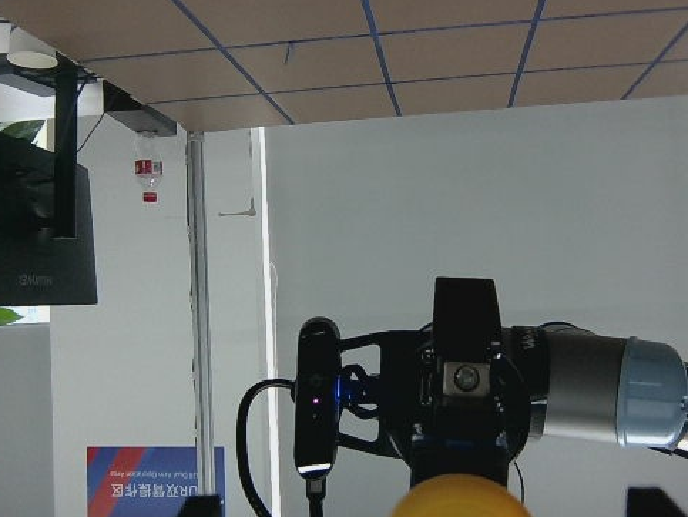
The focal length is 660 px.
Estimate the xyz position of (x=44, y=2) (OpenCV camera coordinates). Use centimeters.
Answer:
(-37.9, -32.5, 85.9)

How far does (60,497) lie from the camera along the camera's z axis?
270.2 cm

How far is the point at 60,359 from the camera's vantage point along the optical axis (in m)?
2.719

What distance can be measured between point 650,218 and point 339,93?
5.116 feet

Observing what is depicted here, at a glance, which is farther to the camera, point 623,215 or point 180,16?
point 623,215

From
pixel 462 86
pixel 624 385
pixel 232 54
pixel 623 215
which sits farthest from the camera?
pixel 623 215

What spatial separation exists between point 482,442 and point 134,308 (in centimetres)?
255.8

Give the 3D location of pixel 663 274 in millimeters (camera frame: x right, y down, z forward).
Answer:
(1150, 56, 2343)

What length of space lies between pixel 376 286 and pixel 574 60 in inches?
58.75

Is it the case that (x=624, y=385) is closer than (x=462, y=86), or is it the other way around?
(x=624, y=385)

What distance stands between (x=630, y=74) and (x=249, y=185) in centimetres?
167.4

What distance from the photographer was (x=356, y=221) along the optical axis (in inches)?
100.73

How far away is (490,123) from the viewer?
97.50 inches

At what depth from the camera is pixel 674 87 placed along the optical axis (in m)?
1.328

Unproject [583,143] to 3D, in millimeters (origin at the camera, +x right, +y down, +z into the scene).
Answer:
(880, -425, 2410)

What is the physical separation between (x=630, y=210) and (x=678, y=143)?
0.963 feet

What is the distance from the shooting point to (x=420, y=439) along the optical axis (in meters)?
0.288

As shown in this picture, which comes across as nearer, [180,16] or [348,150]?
[180,16]

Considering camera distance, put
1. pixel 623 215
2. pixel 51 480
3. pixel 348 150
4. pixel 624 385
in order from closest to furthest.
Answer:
pixel 624 385 → pixel 623 215 → pixel 348 150 → pixel 51 480

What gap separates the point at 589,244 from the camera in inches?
94.28

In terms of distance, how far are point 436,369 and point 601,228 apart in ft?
7.504

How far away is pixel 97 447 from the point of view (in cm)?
267.7

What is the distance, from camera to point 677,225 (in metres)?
2.338
